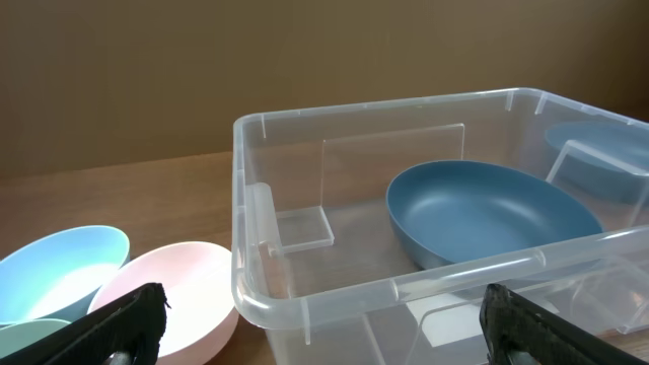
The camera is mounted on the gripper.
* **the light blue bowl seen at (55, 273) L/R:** Left.
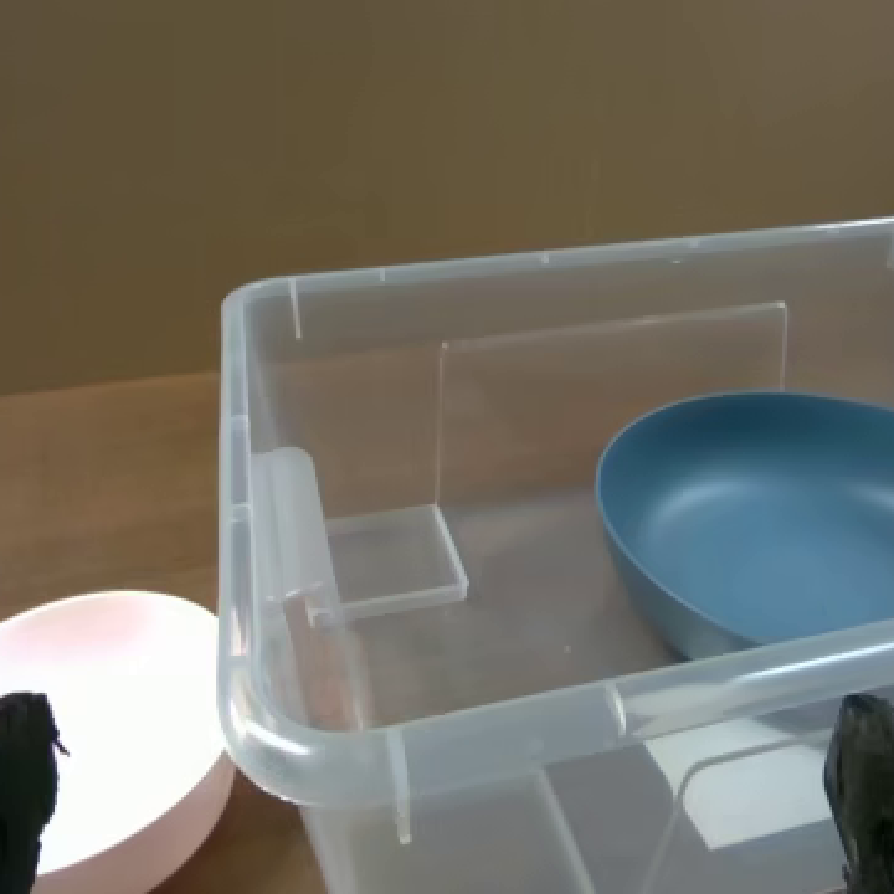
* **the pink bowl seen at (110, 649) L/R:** Left.
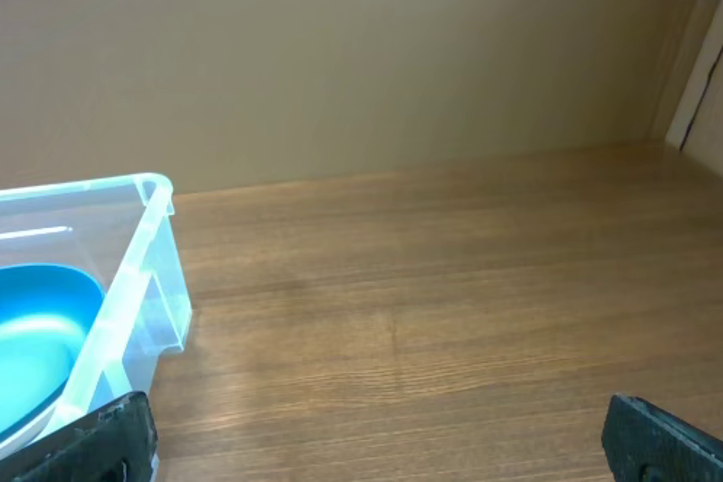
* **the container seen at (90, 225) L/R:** Left.
